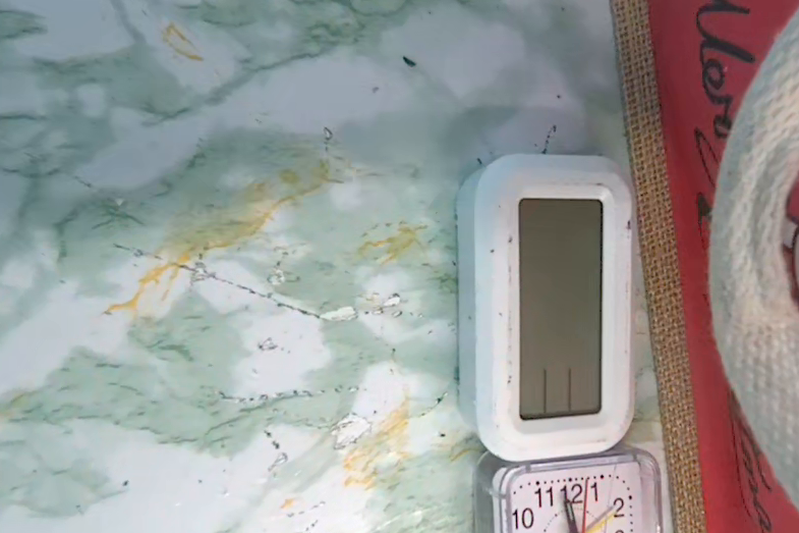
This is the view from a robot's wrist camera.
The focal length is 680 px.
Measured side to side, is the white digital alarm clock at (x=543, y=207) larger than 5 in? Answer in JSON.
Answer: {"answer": false}
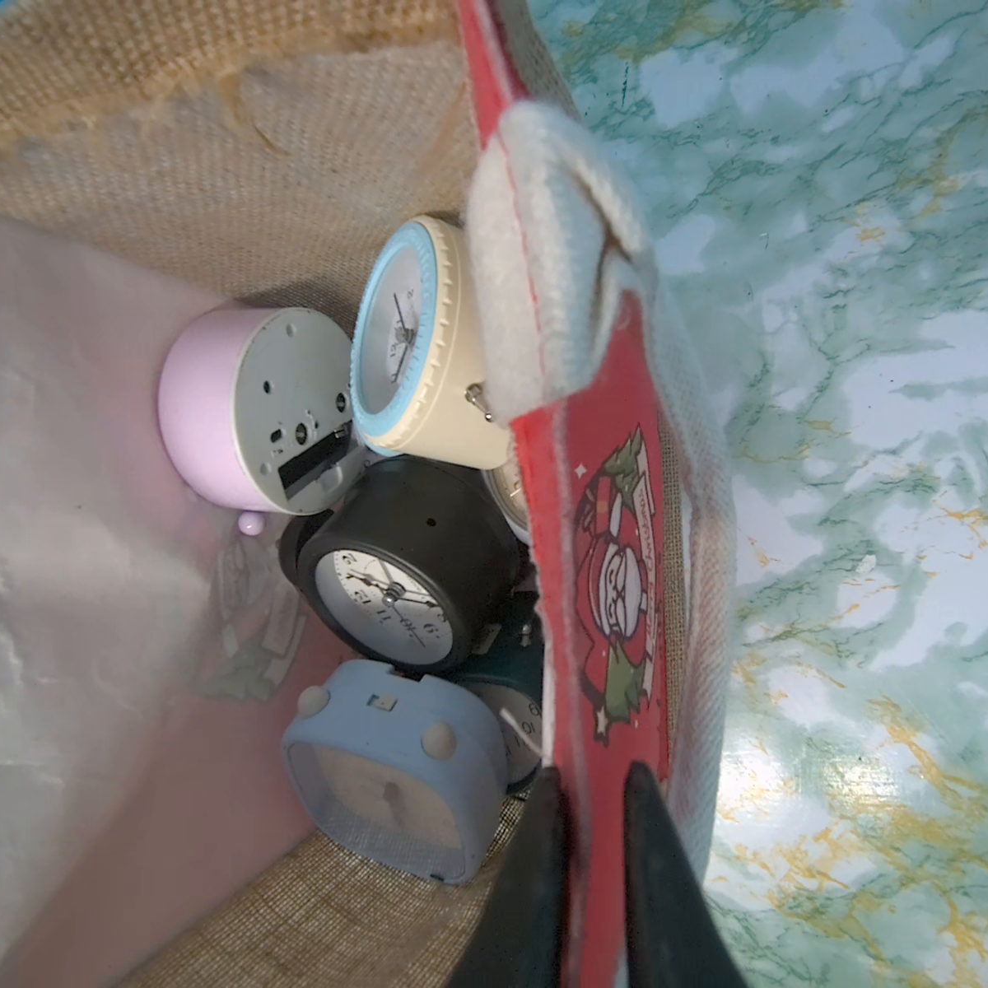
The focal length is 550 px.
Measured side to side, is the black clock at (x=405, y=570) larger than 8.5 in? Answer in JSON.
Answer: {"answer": false}
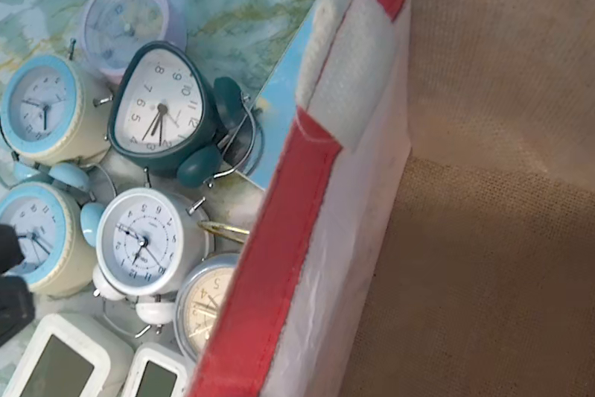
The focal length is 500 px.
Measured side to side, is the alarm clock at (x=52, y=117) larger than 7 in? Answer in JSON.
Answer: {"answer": false}
